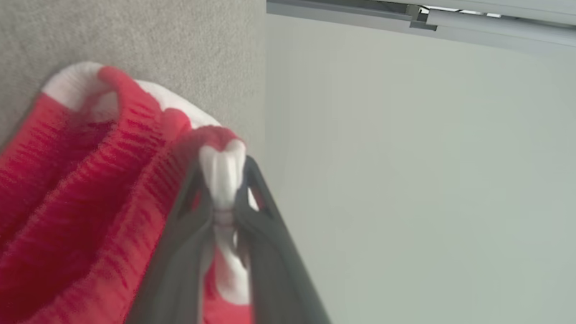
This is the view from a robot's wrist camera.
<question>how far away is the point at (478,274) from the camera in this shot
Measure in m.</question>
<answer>It's roughly 0.777 m from the lens.</answer>
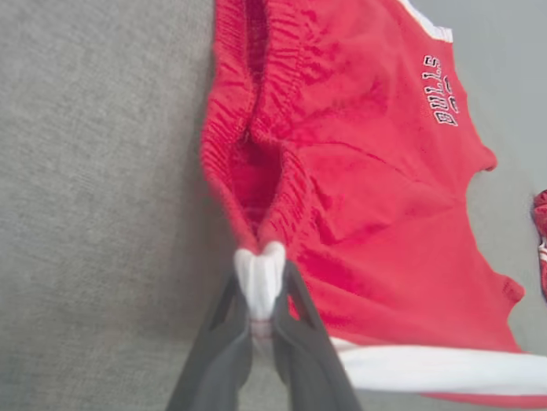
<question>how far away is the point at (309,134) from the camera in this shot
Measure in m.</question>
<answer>It's roughly 0.172 m from the lens.</answer>
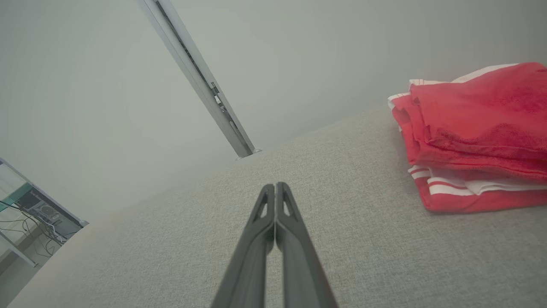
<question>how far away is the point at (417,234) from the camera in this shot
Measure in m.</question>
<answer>It's roughly 0.176 m from the lens.</answer>
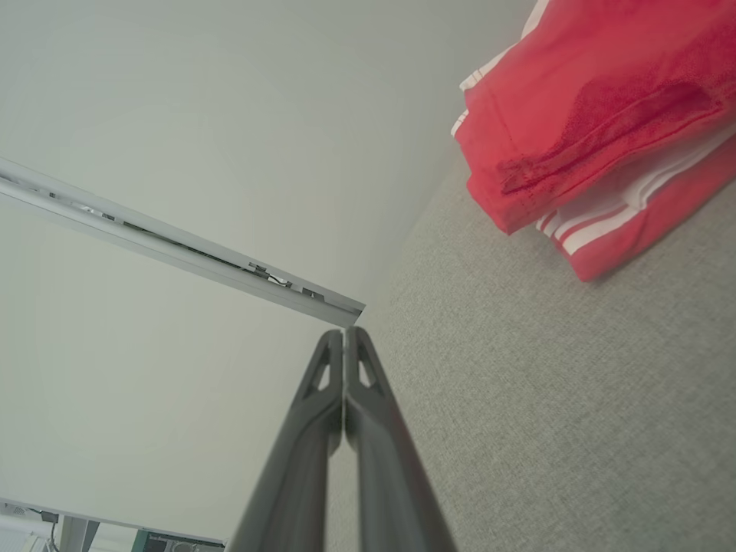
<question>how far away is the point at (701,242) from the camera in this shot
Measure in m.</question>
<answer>It's roughly 0.159 m from the lens.</answer>
